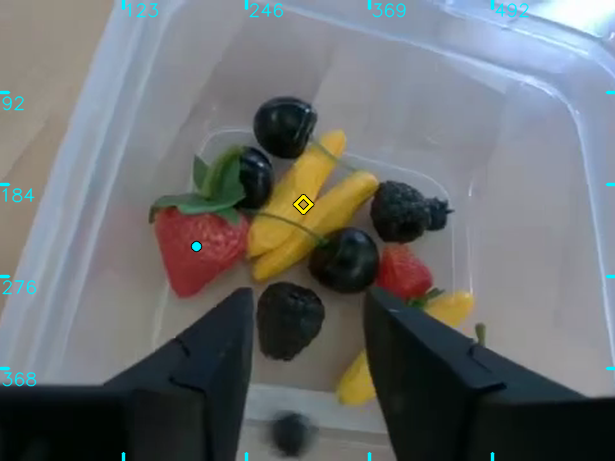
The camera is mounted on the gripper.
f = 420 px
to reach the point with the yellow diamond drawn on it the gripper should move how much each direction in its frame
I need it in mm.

5 millimeters right, 15 millimeters up and 47 millimeters forward in the gripper frame.

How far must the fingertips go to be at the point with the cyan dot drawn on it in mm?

About 39 millimeters straight-line.

